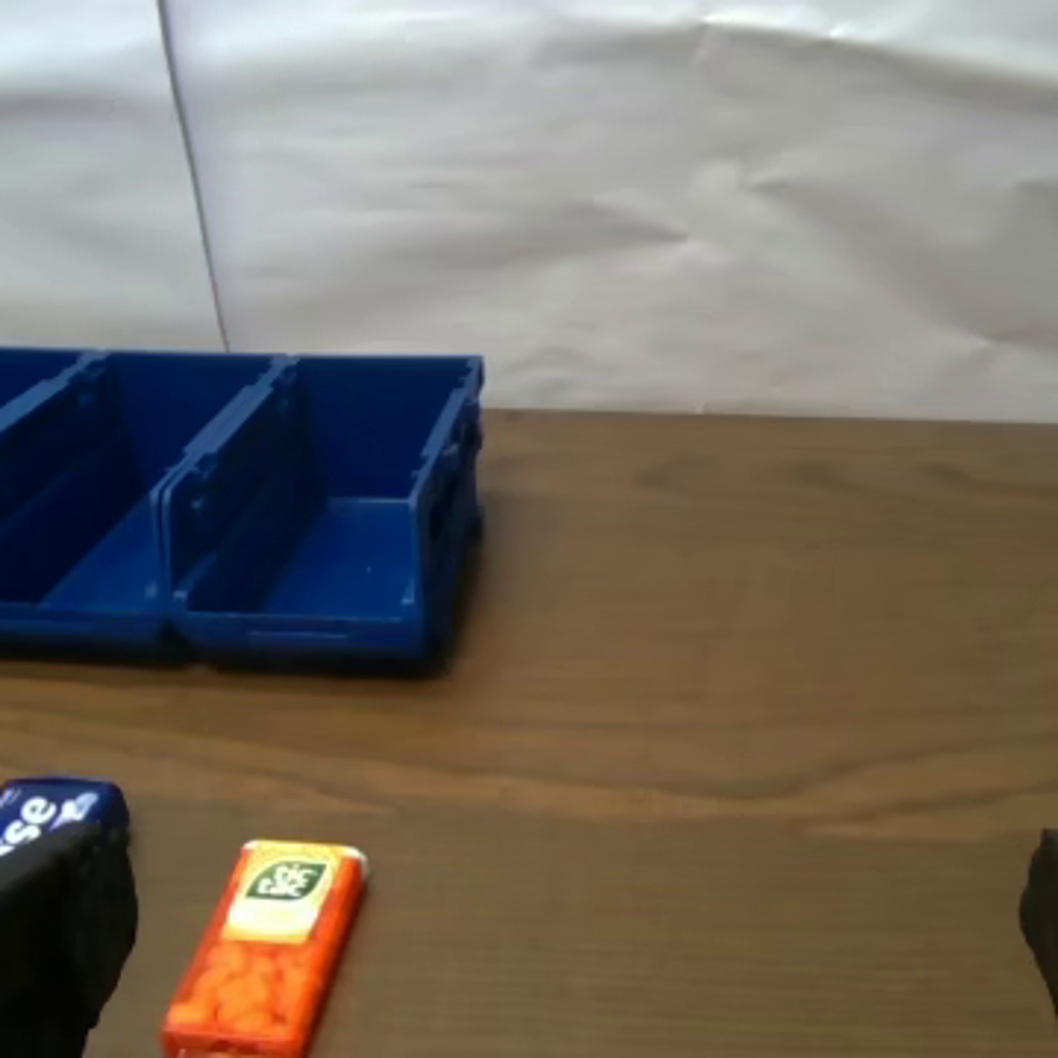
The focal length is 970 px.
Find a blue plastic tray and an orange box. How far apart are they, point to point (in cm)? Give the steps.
Blue plastic tray: at (10, 495), depth: about 40.3 cm
Orange box: at (245, 1012), depth: about 24.5 cm
Difference in the image plane: about 20.9 cm
Depth difference = 40.3 - 24.5 = 15.8 cm
Total distance = sqrt(difference in the image plane^2 + depth difference^2) = sqrt(20.9^2 + 15.8^2) = 26.2 cm
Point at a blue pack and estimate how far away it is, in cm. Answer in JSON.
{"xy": [36, 806], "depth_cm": 29.7}
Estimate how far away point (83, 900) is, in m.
0.089
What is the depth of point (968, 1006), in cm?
26.5
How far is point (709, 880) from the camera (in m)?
0.302
